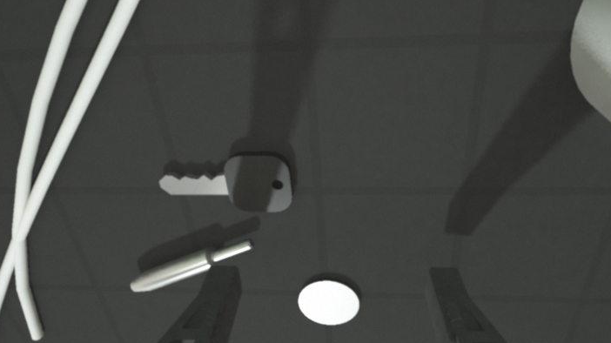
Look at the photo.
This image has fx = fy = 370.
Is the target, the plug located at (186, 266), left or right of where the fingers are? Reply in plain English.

To grasp the plug located at (186, 266), the jaws have to slide left.

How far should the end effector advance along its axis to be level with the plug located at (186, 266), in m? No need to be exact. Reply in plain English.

Measured along the approach axis, the fingertips are short of the plug located at (186, 266) by 0.01 m.

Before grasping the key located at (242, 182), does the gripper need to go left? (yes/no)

Yes.

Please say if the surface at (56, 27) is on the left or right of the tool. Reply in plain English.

The surface at (56, 27) is positioned to the gripper's left.

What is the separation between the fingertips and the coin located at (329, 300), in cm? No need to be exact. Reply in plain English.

The separation between the fingertips and the coin located at (329, 300) measures 3 cm.

